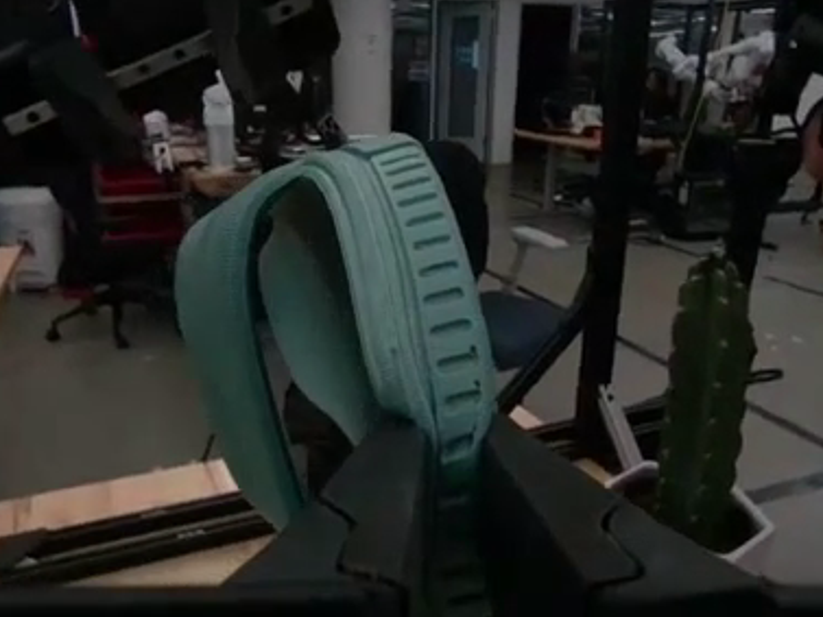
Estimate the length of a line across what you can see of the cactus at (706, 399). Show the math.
Physical size ≈ 6.0 cm
Edges: (669, 396), (745, 403)
Size in pixels = sqrt((745 - 669)^2 + (403 - 396)^2) = 76 px
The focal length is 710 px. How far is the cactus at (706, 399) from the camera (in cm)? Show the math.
Depth = focal length * physical size / size in pixels = 710 * 6.0 / 76 = 56.1 cm
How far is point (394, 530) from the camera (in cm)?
6.8
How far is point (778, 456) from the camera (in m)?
2.749
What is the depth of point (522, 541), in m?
0.076
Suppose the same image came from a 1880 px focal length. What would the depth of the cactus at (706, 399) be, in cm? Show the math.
Depth = focal length * physical size / size in pixels = 1880 * 6.0 / 76 = 148.4 cm
